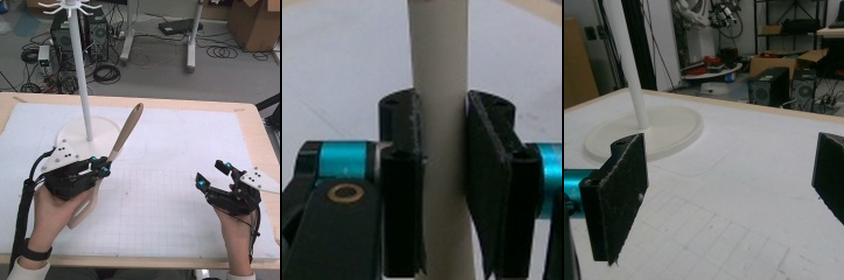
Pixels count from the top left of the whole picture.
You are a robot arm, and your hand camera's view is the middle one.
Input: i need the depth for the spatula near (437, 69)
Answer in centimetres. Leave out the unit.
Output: 8.8
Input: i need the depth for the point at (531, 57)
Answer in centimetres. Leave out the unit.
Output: 45.3
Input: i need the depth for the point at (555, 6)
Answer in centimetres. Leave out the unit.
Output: 59.2
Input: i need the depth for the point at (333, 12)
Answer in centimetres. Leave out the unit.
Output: 46.8
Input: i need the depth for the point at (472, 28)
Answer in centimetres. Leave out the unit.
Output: 48.5
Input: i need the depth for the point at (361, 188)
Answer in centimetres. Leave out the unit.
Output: 6.9
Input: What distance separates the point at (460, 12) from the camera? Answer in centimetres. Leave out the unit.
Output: 9.0
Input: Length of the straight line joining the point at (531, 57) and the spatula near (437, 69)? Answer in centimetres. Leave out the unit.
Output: 38.9
